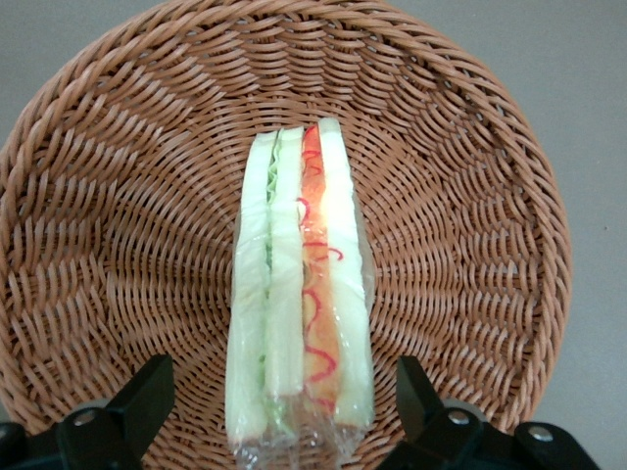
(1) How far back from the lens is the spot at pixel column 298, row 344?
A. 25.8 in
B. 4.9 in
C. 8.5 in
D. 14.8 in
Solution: B.
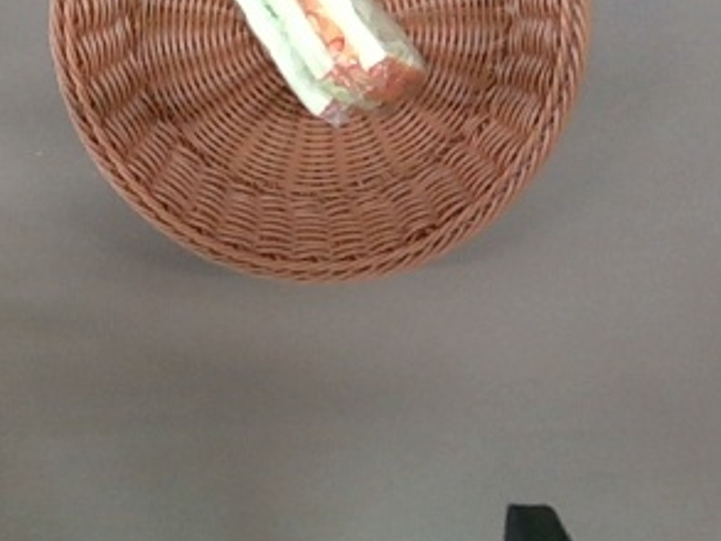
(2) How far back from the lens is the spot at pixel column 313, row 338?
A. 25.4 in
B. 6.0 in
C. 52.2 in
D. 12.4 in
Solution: A.
